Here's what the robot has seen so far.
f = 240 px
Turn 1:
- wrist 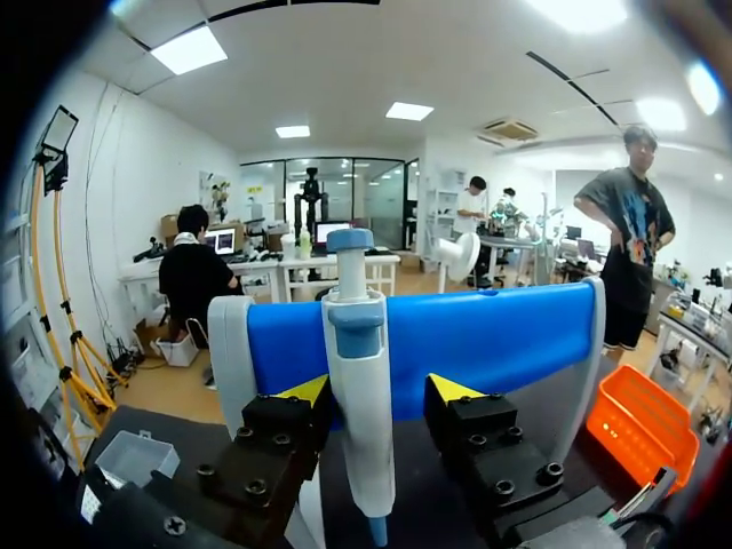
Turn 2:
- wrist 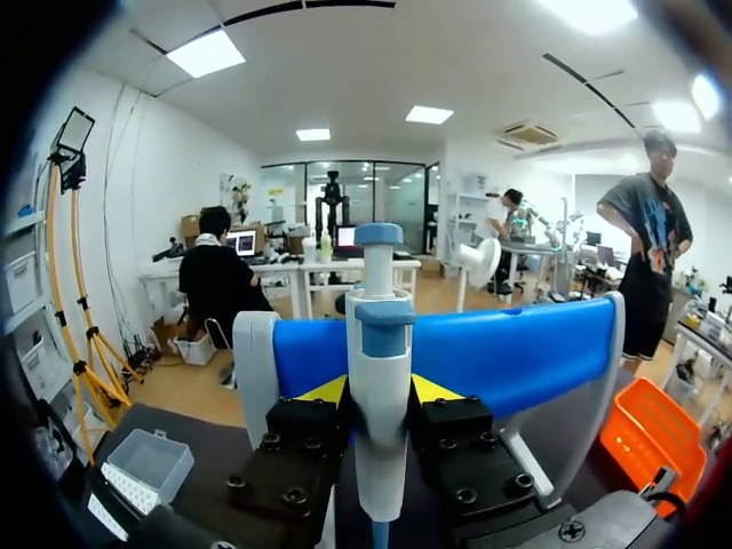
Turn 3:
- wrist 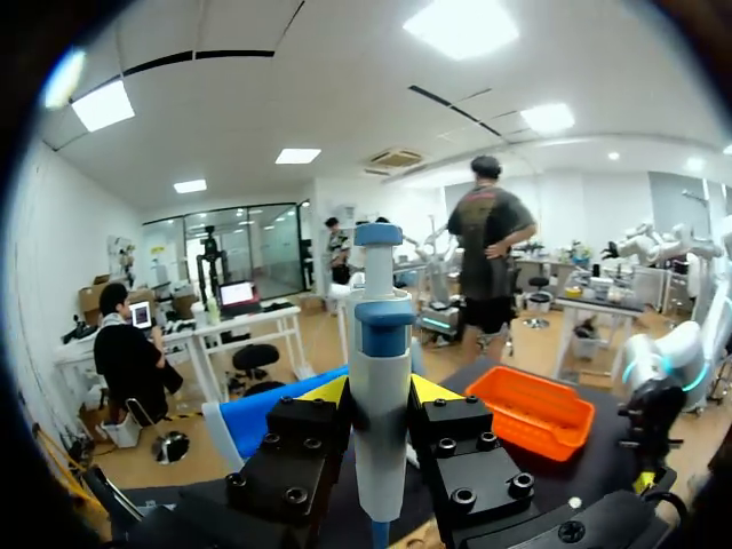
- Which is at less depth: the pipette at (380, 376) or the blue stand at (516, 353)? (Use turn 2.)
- the pipette
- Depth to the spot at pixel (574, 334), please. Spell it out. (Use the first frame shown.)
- fifteen centimetres
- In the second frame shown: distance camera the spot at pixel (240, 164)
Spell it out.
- three hundred seventy-seven centimetres
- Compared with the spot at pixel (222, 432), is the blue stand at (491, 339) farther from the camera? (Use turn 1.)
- no
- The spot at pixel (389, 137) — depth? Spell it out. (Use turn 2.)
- four hundred twenty-one centimetres
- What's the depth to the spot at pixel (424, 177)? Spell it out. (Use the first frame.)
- four hundred thirty-five centimetres
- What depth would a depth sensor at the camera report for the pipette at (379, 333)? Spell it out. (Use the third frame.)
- eight centimetres
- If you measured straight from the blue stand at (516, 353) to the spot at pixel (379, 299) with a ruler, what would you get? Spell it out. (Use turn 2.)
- nine centimetres
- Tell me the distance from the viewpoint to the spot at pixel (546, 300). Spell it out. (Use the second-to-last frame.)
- two hundred twenty-one centimetres
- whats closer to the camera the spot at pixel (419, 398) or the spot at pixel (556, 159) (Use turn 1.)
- the spot at pixel (419, 398)
